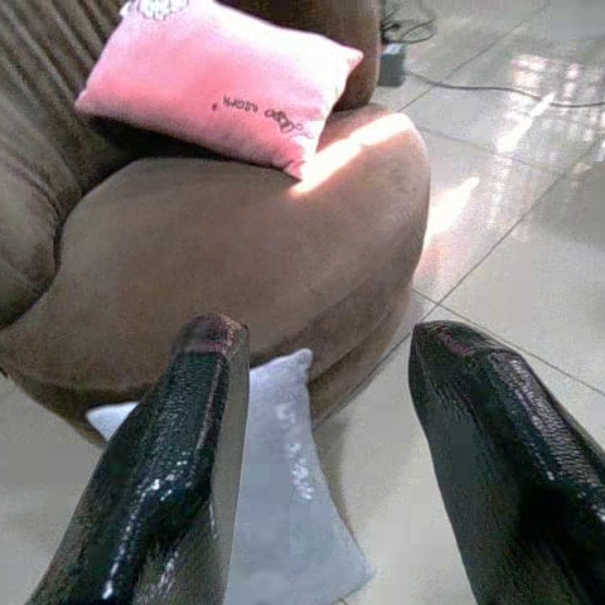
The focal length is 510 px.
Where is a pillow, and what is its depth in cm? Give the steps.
Pixel: (198, 72)
Edges: (107, 44), (329, 112)
Size in pixels = √((329 - 107)² + (112 - 44)²) = 232 px
Physical size ≈ 35.4 cm
Depth = focal length · physical size / size in pixels = 510 · 35.4 / 232 = 77.8 cm
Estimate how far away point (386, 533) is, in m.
0.746
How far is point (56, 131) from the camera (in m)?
0.800
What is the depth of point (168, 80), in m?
0.752
